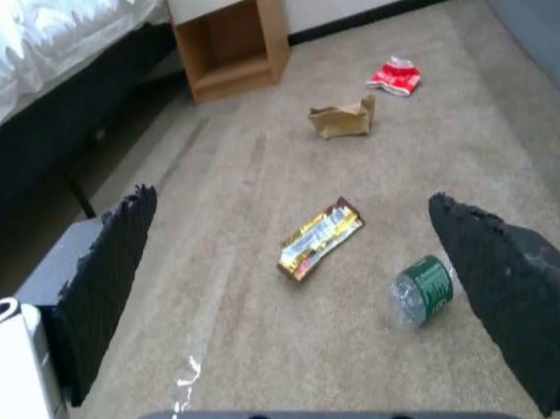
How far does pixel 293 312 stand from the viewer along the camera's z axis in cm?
59.3

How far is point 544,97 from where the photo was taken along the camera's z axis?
2.622ft

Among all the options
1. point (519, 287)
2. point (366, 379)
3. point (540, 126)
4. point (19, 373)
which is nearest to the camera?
point (19, 373)

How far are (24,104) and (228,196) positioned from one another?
564 millimetres

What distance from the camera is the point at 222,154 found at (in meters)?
1.095

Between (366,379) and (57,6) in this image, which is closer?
(366,379)

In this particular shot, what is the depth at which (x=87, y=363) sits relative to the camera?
7.3 centimetres

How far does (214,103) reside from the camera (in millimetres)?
1455

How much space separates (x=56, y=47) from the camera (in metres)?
0.886

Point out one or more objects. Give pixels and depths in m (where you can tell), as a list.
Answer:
- snack wrapper (320, 239): 0.677 m
- small clear bottle (422, 290)
- nightstand (229, 25): 1.602 m
- brown paper wrapper (341, 118): 0.916 m

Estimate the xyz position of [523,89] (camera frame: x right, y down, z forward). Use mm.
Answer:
(612, -229, 850)

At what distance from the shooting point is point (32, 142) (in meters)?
0.850

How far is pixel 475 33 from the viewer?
1.149 m

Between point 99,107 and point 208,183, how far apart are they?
0.453m

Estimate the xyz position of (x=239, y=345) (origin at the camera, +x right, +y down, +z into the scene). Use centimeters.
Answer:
(-7.2, 18.0, 57.8)

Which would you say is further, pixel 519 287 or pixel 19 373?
pixel 519 287

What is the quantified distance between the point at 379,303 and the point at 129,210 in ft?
1.713

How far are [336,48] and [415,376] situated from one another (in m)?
1.230
